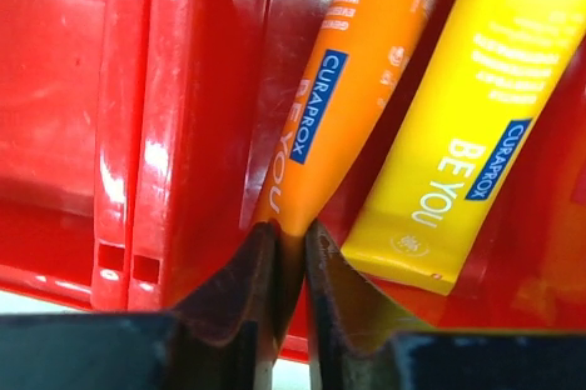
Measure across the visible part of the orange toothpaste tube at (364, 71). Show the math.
Actual span ≈ 2.4 cm
Endpoints: (313, 48), (395, 85)
Span in the image = √((395 - 313)² + (85 - 48)²) = 90 px
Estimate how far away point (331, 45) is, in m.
0.125
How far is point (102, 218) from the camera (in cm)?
11.7
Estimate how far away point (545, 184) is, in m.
0.143
